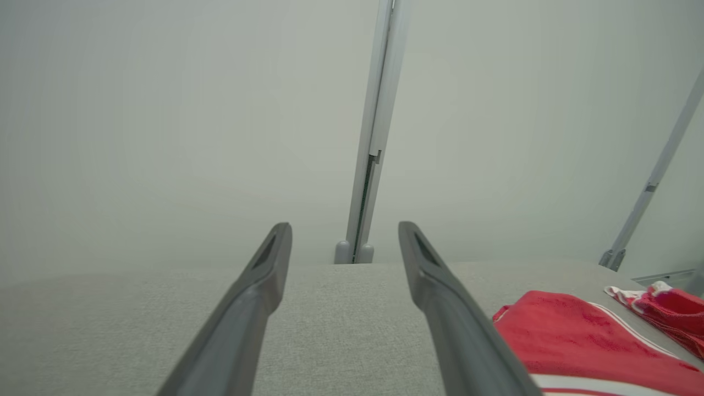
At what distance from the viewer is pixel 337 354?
0.877 feet

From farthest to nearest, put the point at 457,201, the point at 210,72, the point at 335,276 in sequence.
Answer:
the point at 457,201
the point at 210,72
the point at 335,276

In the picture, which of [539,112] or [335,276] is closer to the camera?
[335,276]

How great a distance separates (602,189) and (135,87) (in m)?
1.332

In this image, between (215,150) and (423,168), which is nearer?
(215,150)

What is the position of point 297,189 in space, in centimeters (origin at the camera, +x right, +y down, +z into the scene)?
(-13.4, -5.0, 67.0)

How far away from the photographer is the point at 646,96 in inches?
30.16

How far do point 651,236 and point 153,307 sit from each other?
1611 millimetres

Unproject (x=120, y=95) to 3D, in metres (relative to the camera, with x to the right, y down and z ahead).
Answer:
(-0.455, -0.223, 0.511)

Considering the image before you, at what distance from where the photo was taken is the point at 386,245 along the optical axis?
0.782m

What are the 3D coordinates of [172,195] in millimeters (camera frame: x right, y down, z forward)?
(-408, -32, 608)

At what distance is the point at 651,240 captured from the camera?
3.407 ft

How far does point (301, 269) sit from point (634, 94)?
1.070 meters

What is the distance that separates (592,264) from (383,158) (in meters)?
0.529

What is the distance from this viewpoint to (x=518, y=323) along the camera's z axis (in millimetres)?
252

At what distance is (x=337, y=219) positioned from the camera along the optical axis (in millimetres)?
730

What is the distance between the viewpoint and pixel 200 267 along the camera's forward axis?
27.19 inches

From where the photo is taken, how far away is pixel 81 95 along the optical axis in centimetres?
49.4

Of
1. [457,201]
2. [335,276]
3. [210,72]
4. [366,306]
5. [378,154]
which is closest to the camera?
[366,306]

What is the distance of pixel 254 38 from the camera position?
527 mm

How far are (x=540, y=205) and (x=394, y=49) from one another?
2.183ft

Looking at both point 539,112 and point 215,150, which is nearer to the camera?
point 215,150

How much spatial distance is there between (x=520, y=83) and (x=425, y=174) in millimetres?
326
